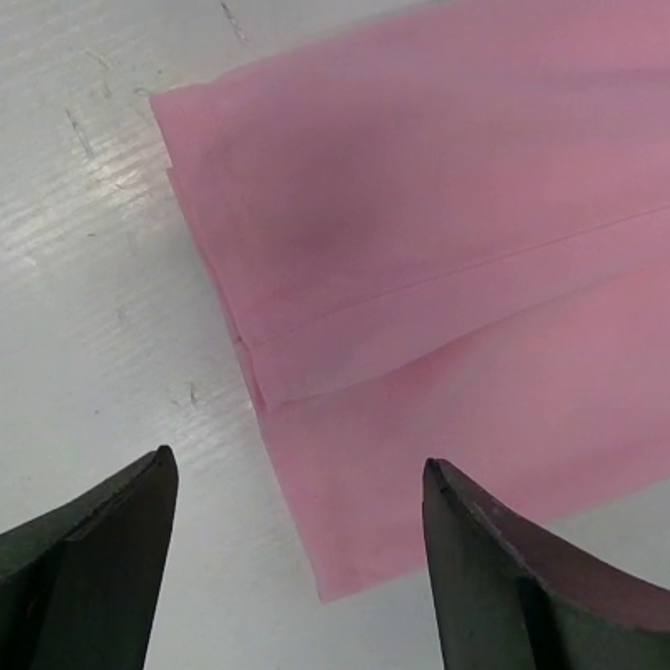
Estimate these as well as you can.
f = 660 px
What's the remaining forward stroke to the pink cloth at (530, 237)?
around 13.1 centimeters

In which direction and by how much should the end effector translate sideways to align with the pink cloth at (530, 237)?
right 8.5 centimeters

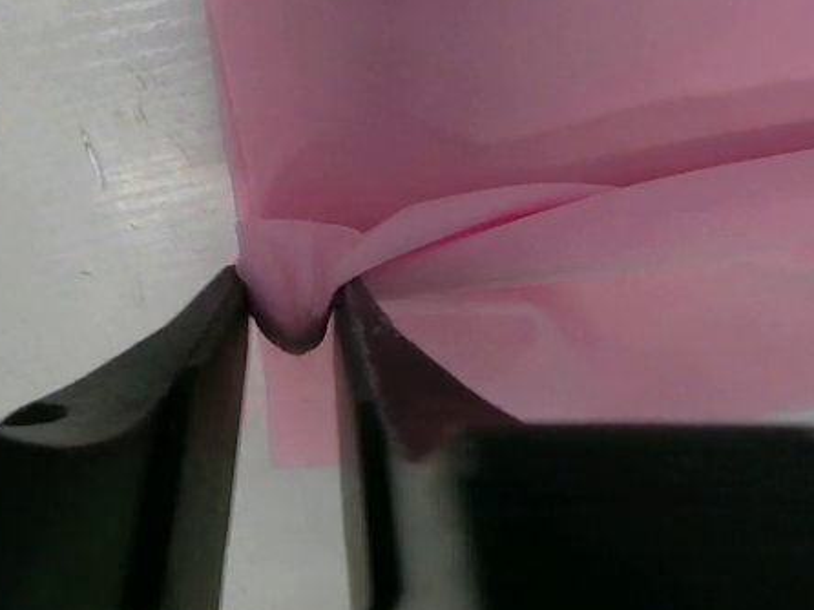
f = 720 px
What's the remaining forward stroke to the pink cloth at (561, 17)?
around 5.2 centimeters

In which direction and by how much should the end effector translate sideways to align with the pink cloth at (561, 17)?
right 5.9 centimeters

